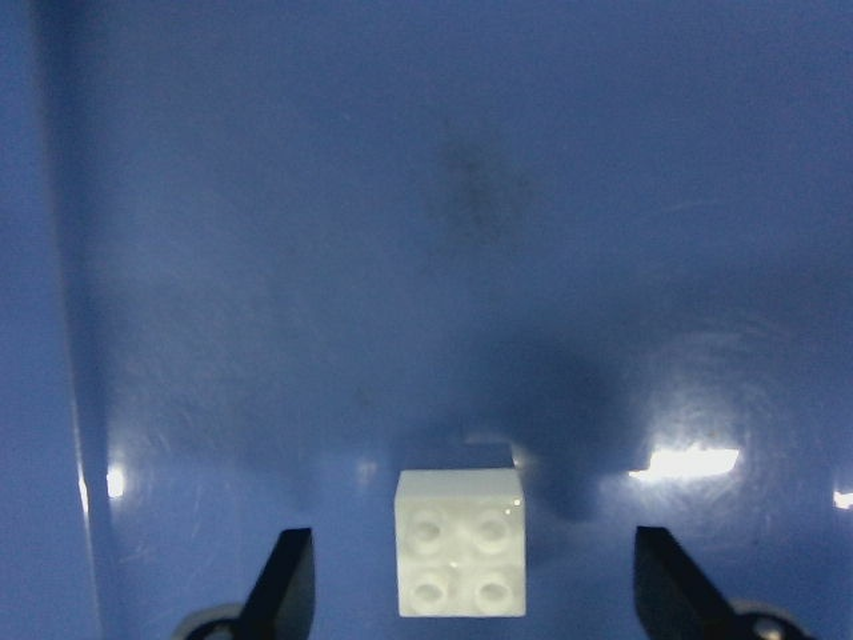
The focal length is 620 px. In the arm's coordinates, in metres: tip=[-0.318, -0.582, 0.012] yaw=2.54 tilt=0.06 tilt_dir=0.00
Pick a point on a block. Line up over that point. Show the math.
Block: pixel (457, 516)
Where the gripper would land: (477, 543)
Error right in the image ≈ -0.006 m
Error up in the image ≈ 0.008 m
Image right, in the arm's axes = (cos(yaw), sin(yaw)) = (cos(2.54), sin(2.54)) = (-0.824, 0.566)
Image up, in the arm's axes = (-sin(yaw), cos(yaw)) = (-0.566, -0.824)
Move = error right × image right + error up × image up = -0.006 × (-0.824, 0.566) + 0.008 × (-0.566, -0.824) = (0.000, -0.010) m
Target = tip + move = (-0.318, -0.582) + (0.000, -0.010) = (-0.318, -0.592) m
Distance to move = √(0.000² + (-0.010)²) = 0.010 m
Lined up before moving (within 0.02 m)? 0.010 < 0.02, so yes
